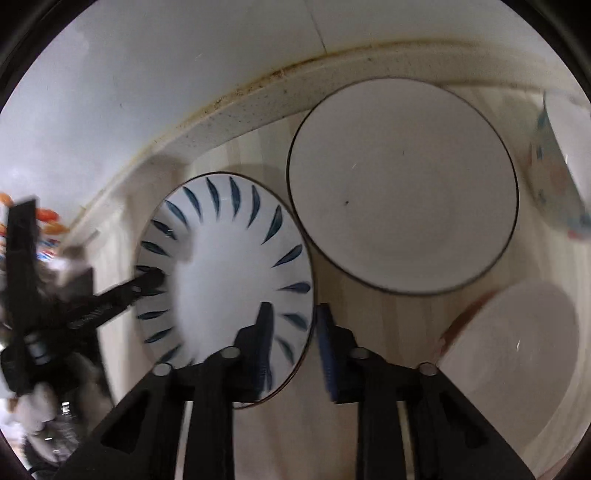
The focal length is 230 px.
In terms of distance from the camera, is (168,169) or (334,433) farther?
(168,169)

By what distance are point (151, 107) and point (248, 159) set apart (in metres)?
0.10

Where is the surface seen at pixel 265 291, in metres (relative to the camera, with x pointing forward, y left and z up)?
(0.167, 0.022, -0.030)

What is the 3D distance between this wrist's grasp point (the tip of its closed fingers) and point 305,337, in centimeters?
1.8

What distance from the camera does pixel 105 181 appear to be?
0.20 metres

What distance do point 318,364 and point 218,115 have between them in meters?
0.21

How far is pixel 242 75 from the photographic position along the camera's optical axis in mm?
122

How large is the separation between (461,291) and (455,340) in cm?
3.4

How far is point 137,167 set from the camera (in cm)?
18.7

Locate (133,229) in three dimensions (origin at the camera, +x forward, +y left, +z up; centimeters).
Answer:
(23.7, 20.7, 2.8)

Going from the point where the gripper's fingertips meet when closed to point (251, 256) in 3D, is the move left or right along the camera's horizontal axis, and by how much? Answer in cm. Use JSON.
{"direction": "left", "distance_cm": 3.4}

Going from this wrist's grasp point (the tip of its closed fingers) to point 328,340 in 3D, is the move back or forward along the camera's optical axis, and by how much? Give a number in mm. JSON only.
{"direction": "back", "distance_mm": 40}

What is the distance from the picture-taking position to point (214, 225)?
0.18 metres

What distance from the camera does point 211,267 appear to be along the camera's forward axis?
0.610ft

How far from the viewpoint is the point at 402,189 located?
0.14 m

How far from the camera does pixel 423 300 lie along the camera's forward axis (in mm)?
130

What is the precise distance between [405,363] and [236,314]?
0.13 metres

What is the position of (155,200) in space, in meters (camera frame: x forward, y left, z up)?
(0.224, 0.162, 0.060)

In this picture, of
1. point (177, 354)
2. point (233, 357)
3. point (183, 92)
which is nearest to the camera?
point (233, 357)

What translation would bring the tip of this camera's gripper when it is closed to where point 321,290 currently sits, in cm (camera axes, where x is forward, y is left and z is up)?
(2.4, -1.8, 0.9)

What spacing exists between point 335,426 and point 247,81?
10.64 inches

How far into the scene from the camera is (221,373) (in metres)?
0.07

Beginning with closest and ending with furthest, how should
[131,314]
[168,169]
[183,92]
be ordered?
1. [183,92]
2. [168,169]
3. [131,314]

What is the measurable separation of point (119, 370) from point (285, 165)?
0.37 meters

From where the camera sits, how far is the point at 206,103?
5.56 inches

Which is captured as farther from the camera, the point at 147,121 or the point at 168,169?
the point at 168,169
